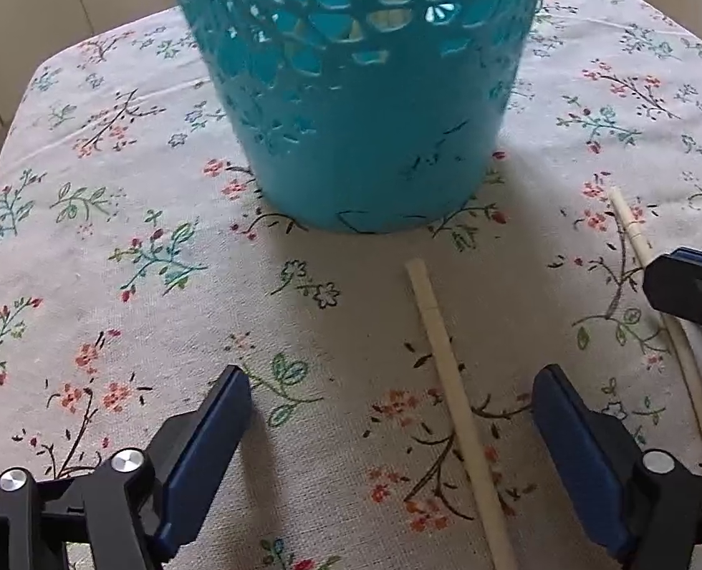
Query: Depth of the flowered tablecloth seen at (104, 235) minus depth of the spot at pixel (197, 475)? Measure in centimetres. Reply in plain English.
Result: The flowered tablecloth seen at (104, 235) is farther by 8.2 centimeters.
Query: In this image, is the spot at pixel (89, 184) over 26 centimeters away from the camera?
Result: No
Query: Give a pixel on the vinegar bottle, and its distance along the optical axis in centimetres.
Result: I don't see a vinegar bottle.
Query: What's the distance to the spot at pixel (94, 477) from the camera position? Measure in centimetres. Reply in plain English.
Result: The spot at pixel (94, 477) sits about 6.9 centimeters away.
